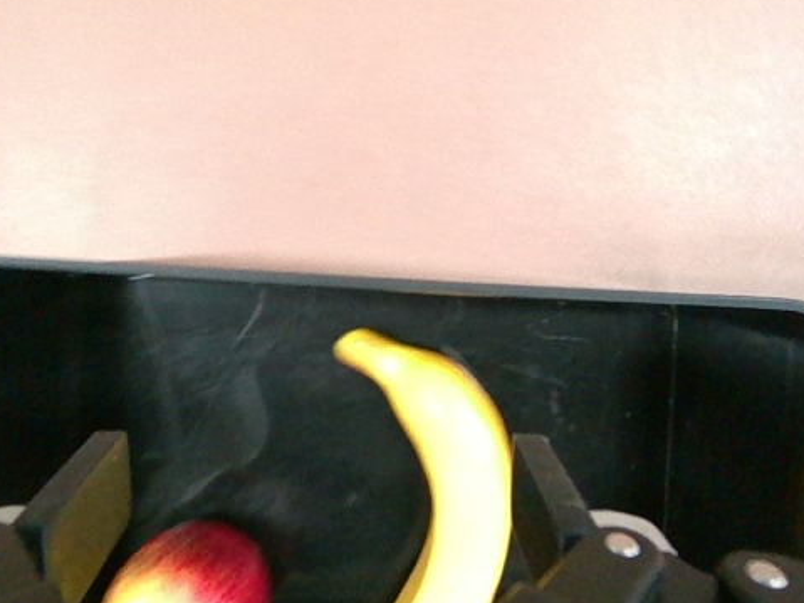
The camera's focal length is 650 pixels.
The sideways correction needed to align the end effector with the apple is six centimetres to the left.
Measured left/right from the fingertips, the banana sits five centimetres to the right.
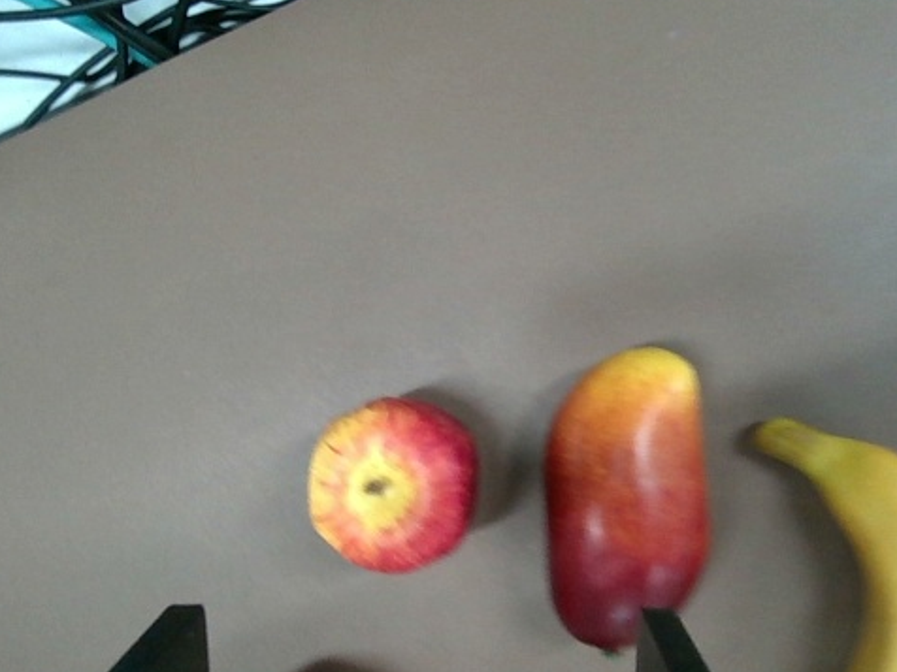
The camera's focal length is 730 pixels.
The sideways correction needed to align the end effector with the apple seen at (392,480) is two centimetres to the left.
